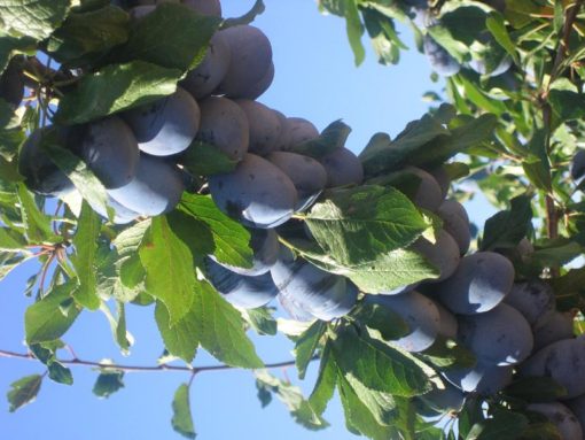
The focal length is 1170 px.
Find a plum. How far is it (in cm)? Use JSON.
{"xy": [255, 193], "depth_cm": 57.1}
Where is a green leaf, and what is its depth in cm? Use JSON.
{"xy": [116, 91], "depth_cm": 52.6}
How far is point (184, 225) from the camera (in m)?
0.598
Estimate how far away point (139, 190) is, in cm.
55.3
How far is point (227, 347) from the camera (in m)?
0.660
